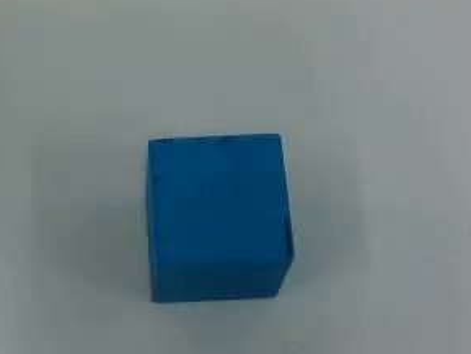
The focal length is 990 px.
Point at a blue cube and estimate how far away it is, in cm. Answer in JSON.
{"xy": [219, 216], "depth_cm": 35.0}
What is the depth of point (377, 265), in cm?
39.7
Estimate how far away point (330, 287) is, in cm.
39.4
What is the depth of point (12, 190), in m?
0.412
